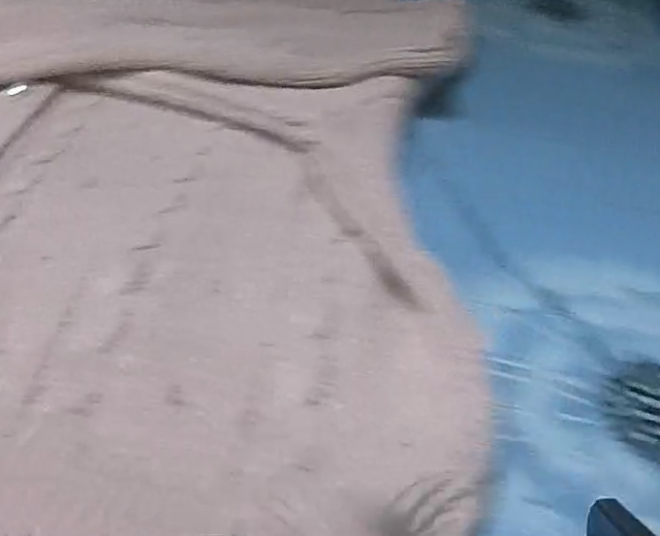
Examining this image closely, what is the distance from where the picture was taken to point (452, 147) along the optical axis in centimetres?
34.3

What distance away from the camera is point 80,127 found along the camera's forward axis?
1.077 feet

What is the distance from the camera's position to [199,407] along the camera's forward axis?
209mm

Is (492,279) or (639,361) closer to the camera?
(639,361)

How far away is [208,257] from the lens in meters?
0.26

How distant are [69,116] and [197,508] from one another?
9.00 inches

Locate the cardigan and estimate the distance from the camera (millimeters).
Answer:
[77,285], 244 millimeters

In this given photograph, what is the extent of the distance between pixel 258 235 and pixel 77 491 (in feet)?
0.41

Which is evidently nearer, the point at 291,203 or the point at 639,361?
the point at 639,361

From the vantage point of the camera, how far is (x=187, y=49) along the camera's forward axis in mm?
368

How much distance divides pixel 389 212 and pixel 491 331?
0.07 m

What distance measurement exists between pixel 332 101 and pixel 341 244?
10.3 centimetres

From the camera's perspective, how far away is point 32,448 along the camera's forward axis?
0.620 feet

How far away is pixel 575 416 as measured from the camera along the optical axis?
216mm

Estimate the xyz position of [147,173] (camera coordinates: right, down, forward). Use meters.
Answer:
(-0.078, -0.041, 0.301)

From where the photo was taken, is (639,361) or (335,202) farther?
(335,202)

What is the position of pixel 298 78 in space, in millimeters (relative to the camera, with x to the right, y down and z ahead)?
(-18, -97, 361)

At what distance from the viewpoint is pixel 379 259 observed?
26.4 cm
